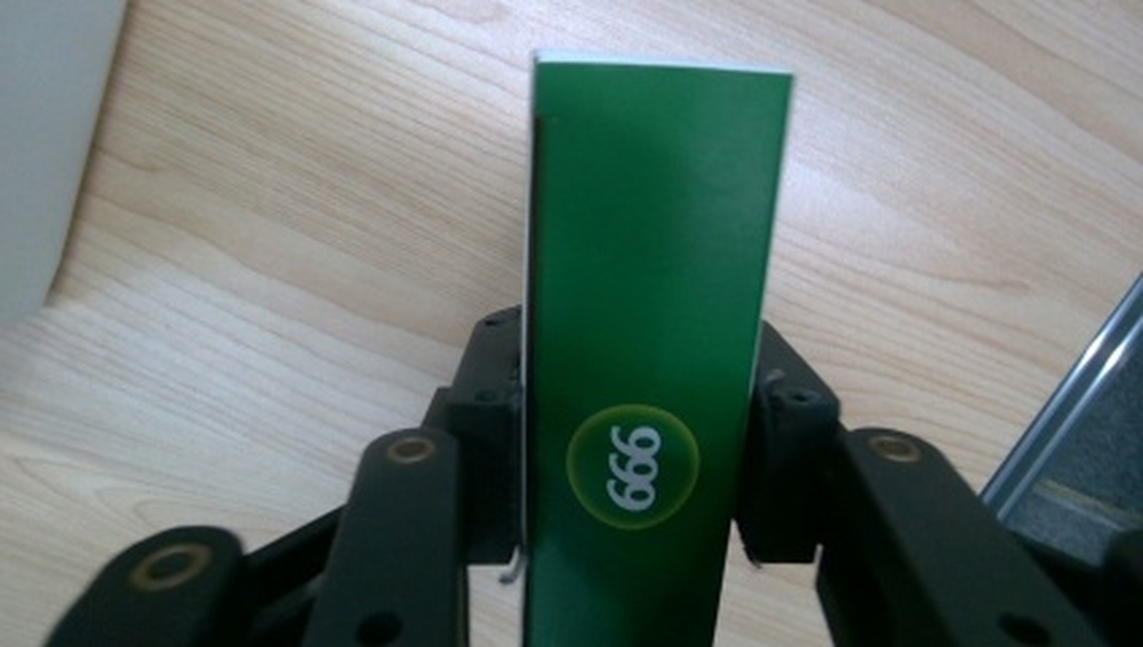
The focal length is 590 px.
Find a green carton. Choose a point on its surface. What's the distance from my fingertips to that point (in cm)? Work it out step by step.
Where the fingertips would meet: pixel (616, 357), depth ≈ 11.2 cm
Green carton: pixel (661, 133), depth ≈ 6.9 cm
Forward = object depth − fingertip depth = 6.9 − 11.2 = -4.3 cm
Right of the fingertips ≈ 0.2 cm
Down from the fingertips ≈ -2.9 cm
Total distance = √(forward² + right² + down²) = √((-4.3)² + 0.2² + (-2.9)²) = 5.2 cm
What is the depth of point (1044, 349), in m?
0.22
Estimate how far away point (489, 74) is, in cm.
19.1
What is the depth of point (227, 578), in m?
0.05
